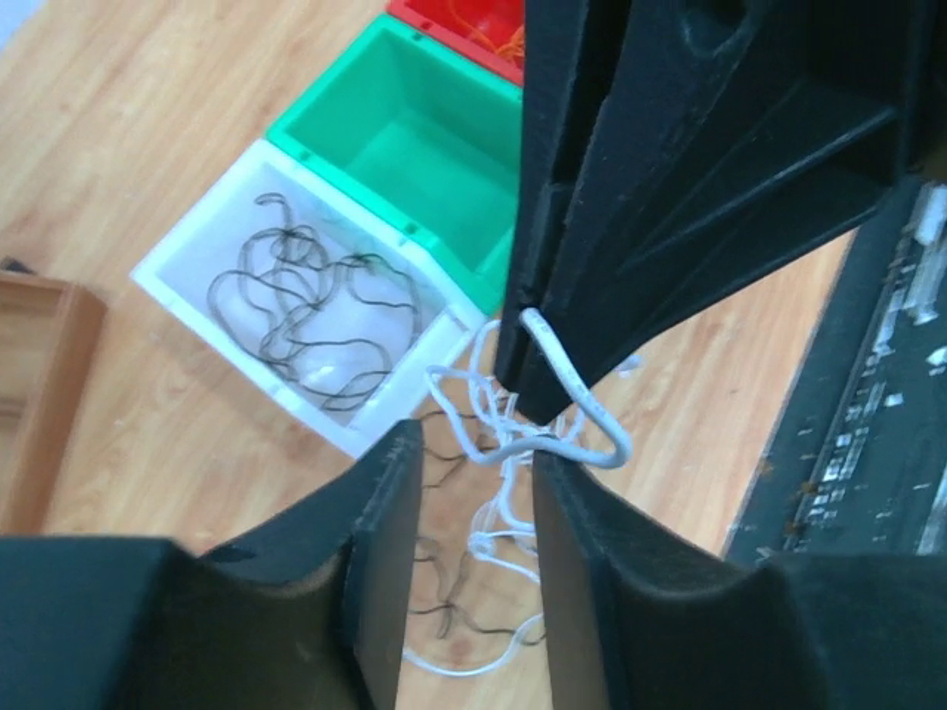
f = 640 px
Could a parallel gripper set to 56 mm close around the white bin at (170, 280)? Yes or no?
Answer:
no
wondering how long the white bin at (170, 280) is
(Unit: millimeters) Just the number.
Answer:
185
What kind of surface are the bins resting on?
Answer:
They are resting on a light brown surface with a wood-grain look.
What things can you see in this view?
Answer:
I can see red, green and white bins, dark and white cords, a brown wooden tray, black gripper parts and a dark area with shiny bits on the right.
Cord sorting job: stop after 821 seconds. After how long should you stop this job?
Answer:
After 821 seconds.
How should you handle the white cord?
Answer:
Grip it gently and lift slowly, so its tangled loops don't snag or drag other cords along.
